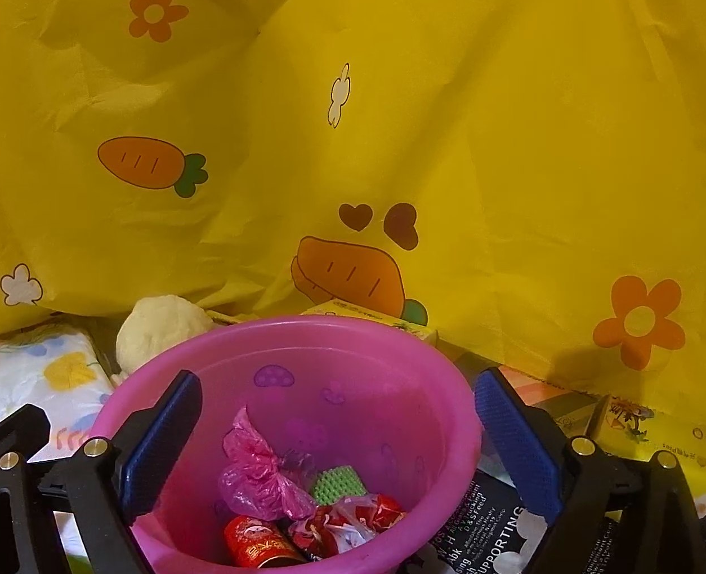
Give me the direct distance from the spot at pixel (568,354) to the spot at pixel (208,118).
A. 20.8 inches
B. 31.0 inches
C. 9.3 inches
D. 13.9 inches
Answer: A
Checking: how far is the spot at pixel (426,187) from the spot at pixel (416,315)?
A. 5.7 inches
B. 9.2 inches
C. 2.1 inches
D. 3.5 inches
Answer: A
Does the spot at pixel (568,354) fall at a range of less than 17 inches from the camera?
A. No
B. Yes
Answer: B
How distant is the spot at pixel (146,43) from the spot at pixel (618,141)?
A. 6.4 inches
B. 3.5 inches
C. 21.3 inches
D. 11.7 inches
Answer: C
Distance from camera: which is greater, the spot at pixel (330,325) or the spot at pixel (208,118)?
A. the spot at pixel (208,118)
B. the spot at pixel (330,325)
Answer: A
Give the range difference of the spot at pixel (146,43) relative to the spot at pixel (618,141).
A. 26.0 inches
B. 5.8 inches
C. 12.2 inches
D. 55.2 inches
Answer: B
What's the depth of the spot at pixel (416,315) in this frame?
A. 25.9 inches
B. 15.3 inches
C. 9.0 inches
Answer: B
